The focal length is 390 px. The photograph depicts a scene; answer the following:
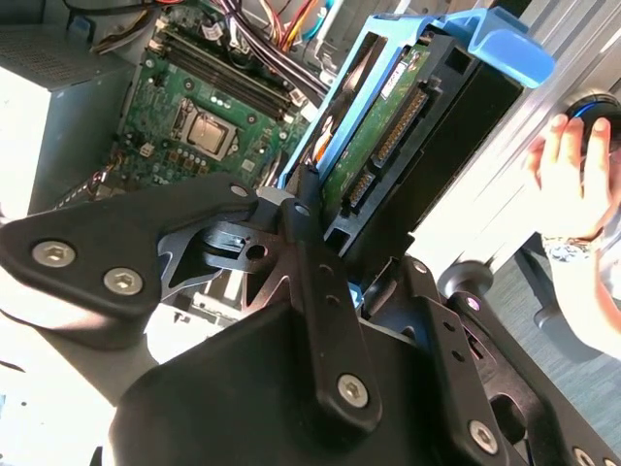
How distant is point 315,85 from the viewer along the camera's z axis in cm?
33.8

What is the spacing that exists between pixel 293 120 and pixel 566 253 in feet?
1.24

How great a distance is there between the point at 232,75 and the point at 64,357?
38.1cm

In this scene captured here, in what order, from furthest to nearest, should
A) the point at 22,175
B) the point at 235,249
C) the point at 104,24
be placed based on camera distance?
the point at 104,24 → the point at 22,175 → the point at 235,249

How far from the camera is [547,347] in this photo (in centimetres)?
177.8

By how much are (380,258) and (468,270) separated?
454 mm

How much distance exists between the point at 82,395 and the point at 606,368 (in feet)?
7.87

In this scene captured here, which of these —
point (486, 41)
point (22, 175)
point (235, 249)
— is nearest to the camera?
point (486, 41)

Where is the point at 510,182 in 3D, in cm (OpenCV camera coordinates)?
(25.0, -6.1, 47.3)

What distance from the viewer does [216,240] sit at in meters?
0.11

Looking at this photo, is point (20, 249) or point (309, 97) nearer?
point (20, 249)

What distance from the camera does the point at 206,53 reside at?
0.36 m

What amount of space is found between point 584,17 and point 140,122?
18.90 inches

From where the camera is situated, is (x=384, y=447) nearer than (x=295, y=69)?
Yes

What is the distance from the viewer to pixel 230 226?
108 mm

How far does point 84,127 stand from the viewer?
1.187ft

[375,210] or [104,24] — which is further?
[104,24]

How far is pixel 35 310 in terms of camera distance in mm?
62

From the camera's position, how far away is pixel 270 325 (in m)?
0.08

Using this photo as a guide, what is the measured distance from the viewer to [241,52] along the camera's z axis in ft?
1.22

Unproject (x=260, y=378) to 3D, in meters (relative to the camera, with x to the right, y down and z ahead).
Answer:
(-0.009, 0.026, 0.067)

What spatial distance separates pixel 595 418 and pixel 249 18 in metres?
2.57

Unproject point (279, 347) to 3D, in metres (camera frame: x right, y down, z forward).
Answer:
(-0.006, 0.023, 0.075)
